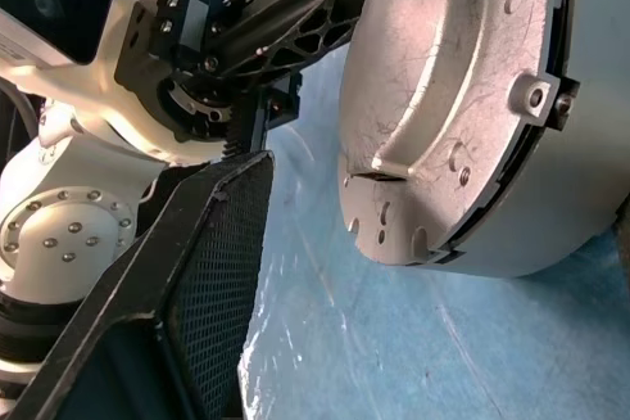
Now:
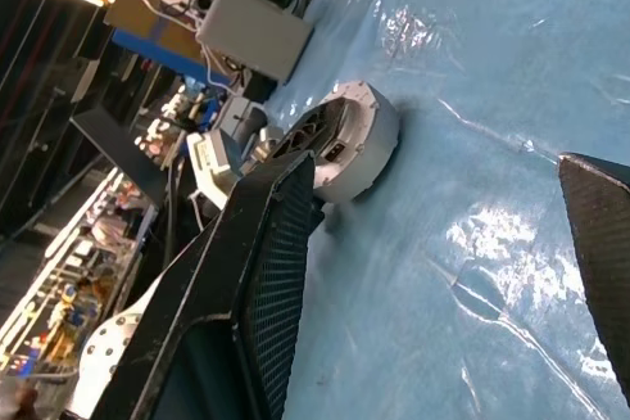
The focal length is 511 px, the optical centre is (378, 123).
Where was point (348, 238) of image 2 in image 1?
hidden
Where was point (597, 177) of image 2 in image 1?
on the gripper
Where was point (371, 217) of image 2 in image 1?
hidden
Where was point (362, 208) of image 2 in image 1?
hidden
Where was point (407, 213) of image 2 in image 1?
hidden
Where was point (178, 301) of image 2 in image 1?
on the gripper
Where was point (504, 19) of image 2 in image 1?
out of view
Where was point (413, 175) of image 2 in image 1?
out of view
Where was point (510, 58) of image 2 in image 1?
out of view
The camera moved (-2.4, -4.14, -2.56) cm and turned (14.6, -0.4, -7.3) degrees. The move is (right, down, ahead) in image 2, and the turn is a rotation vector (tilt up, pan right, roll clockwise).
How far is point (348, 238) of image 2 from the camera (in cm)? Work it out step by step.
In image 1: hidden, so can't triangulate
Depth by eye ≈ 34.2 cm
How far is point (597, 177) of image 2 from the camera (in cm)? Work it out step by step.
In image 1: it moves with the camera, so can't triangulate
Depth by eye ≈ 8.8 cm
